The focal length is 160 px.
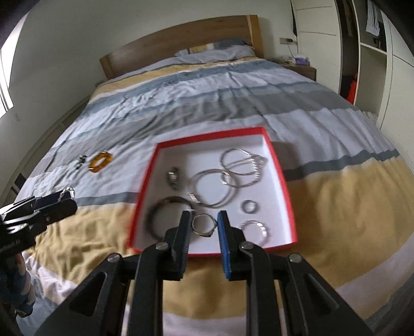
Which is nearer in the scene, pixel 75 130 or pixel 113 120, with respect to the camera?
pixel 113 120

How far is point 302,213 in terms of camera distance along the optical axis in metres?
0.180

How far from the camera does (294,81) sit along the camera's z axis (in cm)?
51.9

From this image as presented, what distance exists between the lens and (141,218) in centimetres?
21.3

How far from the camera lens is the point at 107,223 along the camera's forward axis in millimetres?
228

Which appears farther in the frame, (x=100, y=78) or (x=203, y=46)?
(x=100, y=78)

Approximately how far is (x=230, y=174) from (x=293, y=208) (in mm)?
114

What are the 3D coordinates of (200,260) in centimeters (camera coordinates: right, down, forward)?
(-0.8, 10.9, 16.6)

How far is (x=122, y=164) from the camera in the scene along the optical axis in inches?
13.62

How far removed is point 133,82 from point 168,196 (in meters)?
1.355

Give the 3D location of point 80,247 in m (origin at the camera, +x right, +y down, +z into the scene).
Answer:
(-0.226, 0.140, 0.191)

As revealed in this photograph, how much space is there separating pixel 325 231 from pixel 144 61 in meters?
1.976

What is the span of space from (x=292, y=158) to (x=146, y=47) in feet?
6.104

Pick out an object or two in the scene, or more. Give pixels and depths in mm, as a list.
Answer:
- wide bed (207, 84): 652 mm
- plain wooden headboard (181, 41): 1277 mm

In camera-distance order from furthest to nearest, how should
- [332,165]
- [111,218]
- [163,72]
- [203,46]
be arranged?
[203,46]
[163,72]
[111,218]
[332,165]

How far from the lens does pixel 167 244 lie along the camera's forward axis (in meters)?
0.077

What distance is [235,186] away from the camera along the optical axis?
24.0 cm

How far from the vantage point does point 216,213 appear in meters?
0.218
